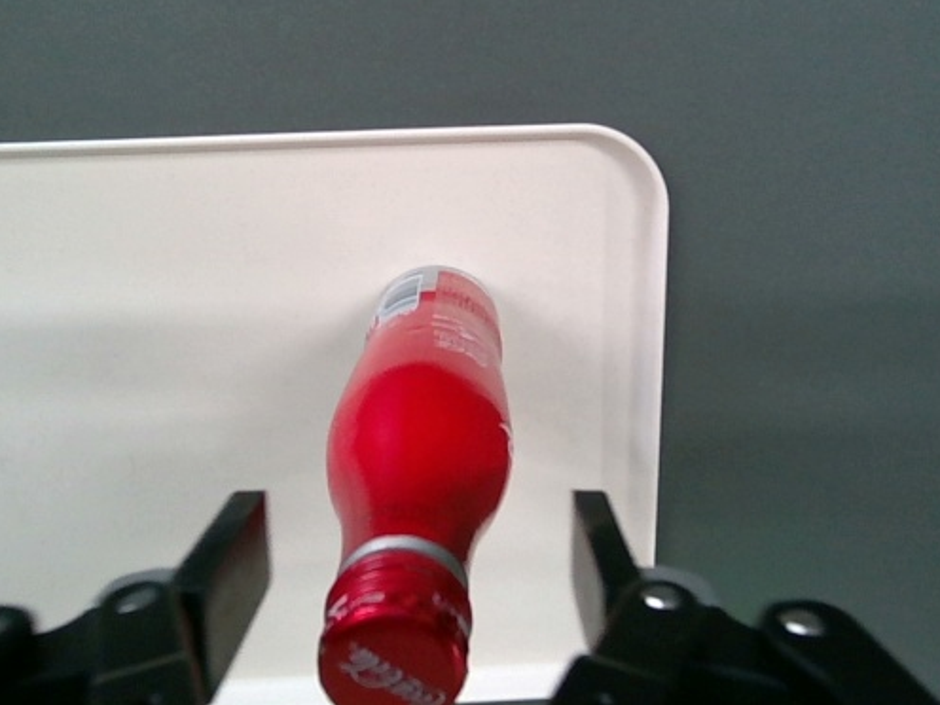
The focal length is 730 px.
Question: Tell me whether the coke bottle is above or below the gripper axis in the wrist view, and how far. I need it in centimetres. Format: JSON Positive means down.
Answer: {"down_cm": -1.1}

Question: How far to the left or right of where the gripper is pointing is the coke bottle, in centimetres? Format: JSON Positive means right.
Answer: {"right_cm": 0.2}

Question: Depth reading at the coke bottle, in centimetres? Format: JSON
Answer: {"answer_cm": 15.5}

